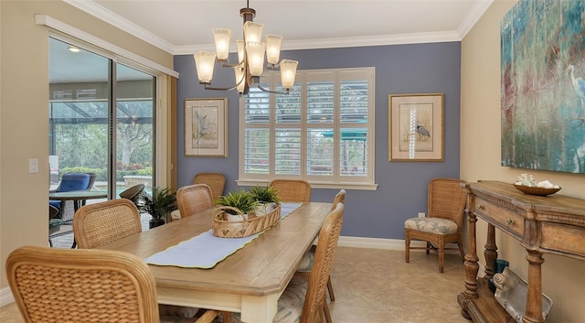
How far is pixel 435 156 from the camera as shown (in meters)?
3.95

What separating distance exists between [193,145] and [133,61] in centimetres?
134

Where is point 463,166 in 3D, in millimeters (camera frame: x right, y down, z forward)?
(2002, 53, 3766)

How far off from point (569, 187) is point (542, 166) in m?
0.22

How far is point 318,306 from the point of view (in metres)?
1.63

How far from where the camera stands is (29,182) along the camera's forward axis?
267cm

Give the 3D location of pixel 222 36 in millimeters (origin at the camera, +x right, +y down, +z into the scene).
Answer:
(-509, -911, 2346)

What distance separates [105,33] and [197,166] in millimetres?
2011

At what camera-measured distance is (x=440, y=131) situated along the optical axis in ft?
12.9

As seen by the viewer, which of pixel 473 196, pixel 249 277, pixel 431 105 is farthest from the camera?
pixel 431 105

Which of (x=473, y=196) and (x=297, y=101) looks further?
(x=297, y=101)

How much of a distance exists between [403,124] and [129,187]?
3486 mm

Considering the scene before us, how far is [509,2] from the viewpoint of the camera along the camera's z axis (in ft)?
8.31

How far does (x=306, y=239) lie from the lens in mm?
1718

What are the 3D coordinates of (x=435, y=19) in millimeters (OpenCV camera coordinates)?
(1560, -1545, 3516)

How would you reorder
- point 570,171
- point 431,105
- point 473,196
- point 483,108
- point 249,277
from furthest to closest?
1. point 431,105
2. point 483,108
3. point 473,196
4. point 570,171
5. point 249,277

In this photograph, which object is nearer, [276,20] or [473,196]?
[473,196]

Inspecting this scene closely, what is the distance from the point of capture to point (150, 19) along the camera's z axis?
3582 mm

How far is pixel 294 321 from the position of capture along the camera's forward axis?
1.46m

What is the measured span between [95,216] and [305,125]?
2.98 metres

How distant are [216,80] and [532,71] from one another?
366 centimetres

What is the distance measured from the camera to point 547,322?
6.50ft

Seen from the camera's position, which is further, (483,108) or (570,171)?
(483,108)
